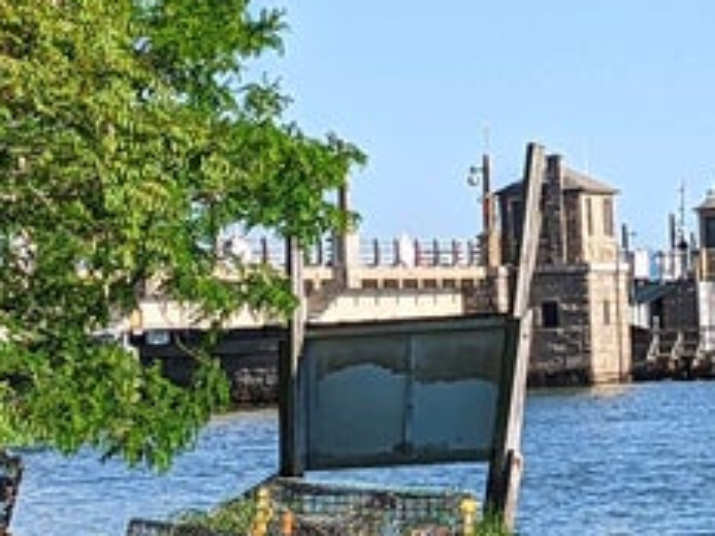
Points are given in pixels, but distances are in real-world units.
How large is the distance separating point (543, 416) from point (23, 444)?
57.2 meters

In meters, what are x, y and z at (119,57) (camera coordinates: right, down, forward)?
(-1.64, -1.45, 17.49)

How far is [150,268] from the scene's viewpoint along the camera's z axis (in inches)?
766

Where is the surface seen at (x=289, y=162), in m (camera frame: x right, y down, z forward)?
(-0.59, -0.91, 21.83)

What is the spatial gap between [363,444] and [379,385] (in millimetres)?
531

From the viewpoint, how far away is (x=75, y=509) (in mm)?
35294

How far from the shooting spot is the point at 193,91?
845 inches

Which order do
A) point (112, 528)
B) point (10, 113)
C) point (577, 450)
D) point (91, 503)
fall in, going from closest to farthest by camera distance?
point (10, 113), point (112, 528), point (91, 503), point (577, 450)

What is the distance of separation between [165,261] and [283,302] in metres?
2.50

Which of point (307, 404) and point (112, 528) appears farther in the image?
point (112, 528)

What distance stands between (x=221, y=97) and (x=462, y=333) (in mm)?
2915

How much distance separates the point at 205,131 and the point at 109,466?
109 ft

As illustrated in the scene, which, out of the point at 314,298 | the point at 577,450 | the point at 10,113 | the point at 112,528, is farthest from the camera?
the point at 314,298

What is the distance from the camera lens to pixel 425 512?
16.3 meters

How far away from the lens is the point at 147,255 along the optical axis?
19.0 m

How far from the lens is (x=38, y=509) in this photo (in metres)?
35.3

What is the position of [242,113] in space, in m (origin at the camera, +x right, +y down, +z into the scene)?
(-0.99, -1.33, 21.80)

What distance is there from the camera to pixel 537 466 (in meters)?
51.1

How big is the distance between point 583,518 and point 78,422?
57.2ft

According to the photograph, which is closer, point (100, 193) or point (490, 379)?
point (100, 193)

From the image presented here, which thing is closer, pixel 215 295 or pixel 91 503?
pixel 215 295

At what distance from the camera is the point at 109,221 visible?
17.9 meters

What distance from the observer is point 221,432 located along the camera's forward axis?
71.8m
